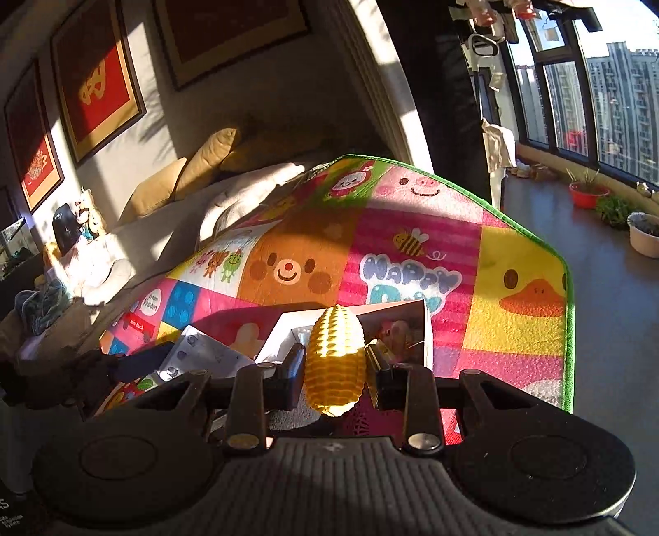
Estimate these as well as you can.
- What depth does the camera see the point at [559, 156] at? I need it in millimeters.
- Around 2110 millimetres.
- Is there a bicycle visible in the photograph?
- No, there is not.
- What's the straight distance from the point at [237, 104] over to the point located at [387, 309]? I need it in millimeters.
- Approximately 1224 millimetres.
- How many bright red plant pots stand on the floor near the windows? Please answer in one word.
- One
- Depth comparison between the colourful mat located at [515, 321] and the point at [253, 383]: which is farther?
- The colourful mat located at [515, 321], by depth.
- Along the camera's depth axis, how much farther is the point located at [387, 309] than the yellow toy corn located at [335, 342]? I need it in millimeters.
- 241 millimetres.
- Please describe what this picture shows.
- A black two-jawed gripper is positioned in a sunlit room in front of a bumpy yellow object, an open box and a colourful sheet printed with cartoon animals, with a sofa, framed wall pictures and potted plants by the windows beyond.
